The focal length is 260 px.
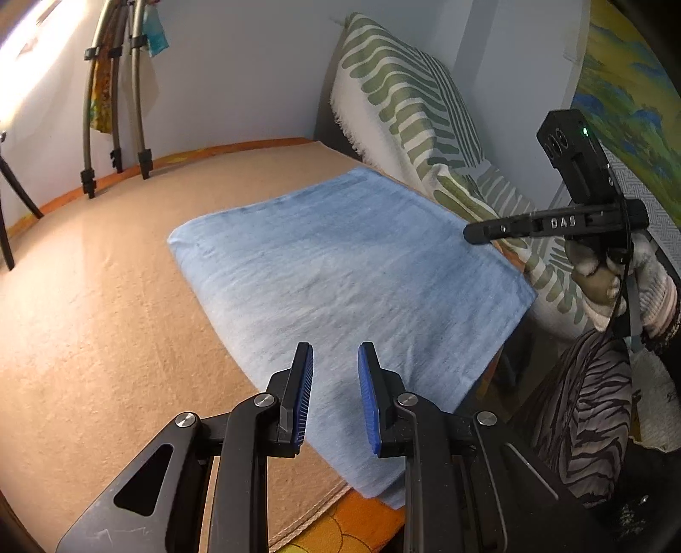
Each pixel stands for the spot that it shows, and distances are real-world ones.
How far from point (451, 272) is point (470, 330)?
6.4cm

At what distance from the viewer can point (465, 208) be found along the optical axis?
456 mm

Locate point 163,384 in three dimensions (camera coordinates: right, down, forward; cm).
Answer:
(-11.6, 6.9, 13.6)

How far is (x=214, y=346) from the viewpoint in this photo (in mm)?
168

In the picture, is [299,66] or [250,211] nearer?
[250,211]

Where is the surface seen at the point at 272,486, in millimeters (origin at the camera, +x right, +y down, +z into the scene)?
(-36, 114, 109)

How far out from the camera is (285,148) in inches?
19.85

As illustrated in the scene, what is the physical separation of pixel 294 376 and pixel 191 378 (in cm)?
10.5

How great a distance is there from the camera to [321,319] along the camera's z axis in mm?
179

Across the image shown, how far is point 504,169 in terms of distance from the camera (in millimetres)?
983

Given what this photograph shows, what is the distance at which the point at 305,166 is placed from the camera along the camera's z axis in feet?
1.46

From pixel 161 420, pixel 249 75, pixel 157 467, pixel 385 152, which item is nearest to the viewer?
pixel 157 467

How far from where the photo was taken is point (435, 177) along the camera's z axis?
45.9cm

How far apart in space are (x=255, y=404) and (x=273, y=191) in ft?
1.09

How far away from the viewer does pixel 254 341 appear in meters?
0.17

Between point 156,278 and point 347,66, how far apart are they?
1.990 ft

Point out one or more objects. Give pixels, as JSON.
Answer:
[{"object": "tan bed cover", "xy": [106, 297]}]

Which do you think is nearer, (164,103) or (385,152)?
(164,103)
